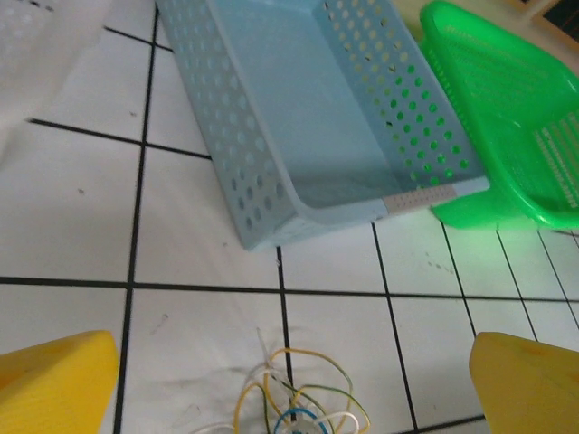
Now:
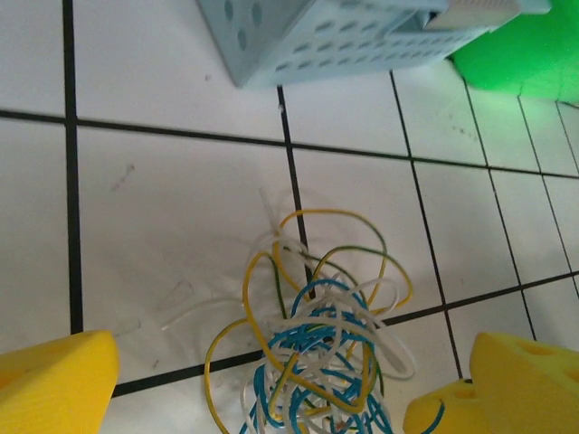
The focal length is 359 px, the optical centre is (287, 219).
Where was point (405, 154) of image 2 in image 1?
[383, 291]
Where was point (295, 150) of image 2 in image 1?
[287, 295]
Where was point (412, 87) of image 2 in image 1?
[392, 232]
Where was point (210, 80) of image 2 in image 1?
[226, 245]
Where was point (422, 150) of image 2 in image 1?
[399, 286]
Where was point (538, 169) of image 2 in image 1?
[518, 295]
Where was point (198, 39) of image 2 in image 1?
[221, 216]
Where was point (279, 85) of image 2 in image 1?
[277, 246]
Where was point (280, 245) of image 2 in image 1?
[268, 376]
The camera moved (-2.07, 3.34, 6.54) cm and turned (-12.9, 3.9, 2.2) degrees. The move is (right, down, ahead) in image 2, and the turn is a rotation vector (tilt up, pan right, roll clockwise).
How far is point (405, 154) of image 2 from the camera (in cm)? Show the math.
Match in image 1: (383, 291)
Lens distortion: small
Corrected for the turn = (383, 291) rotated by (12.9, -3.9, -2.2) degrees = (357, 206)
Parallax in y = 206 − 154 = 52 px
Pixels from centre = 206 − 219 = -13 px
Depth = (focal length × move down − pixels from centre × move ahead) / parallax = (359 × 3.34 − (-13) × 6.54) / 52 = (1199.06 − (-85.02)) / 52 = 1284.08 / 52 = 24.7 cm
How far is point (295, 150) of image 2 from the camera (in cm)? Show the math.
Match in image 1: (287, 295)
Lens distortion: small
Corrected for the turn = (287, 295) rotated by (12.9, -3.9, -2.2) degrees = (264, 214)
Parallax in y = 214 − 150 = 64 px
Pixels from centre = 214 − 219 = -5 px
Depth = (focal length × move down − pixels from centre × move ahead) / parallax = (359 × 3.34 − (-5) × 6.54) / 64 = (1199.06 − (-32.7)) / 64 = 1231.76 / 64 = 19.2 cm
